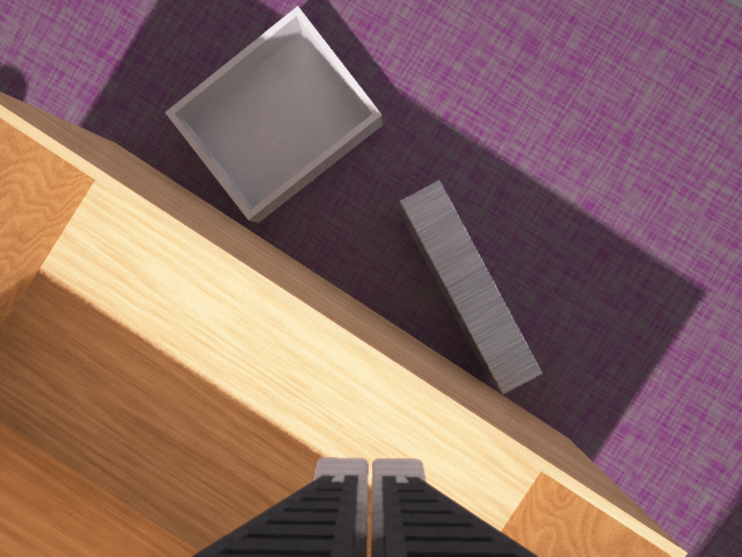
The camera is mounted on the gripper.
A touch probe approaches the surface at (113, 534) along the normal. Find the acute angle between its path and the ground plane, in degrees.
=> 0 deg.
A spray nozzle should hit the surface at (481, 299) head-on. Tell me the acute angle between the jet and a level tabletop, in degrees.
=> 90 deg.
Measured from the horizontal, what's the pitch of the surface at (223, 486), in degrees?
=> 0 deg.
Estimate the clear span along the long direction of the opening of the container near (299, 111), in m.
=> 0.109 meters.
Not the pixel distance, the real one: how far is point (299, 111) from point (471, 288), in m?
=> 0.184 meters.
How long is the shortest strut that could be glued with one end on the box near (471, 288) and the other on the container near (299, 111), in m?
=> 0.056 meters.
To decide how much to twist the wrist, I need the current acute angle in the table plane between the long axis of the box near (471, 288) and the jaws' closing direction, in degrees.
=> 61 deg.
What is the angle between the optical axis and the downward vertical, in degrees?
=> 2 deg.
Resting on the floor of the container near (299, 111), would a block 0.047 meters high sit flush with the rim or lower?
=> Nope.
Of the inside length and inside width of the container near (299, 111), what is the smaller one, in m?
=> 0.086 meters.
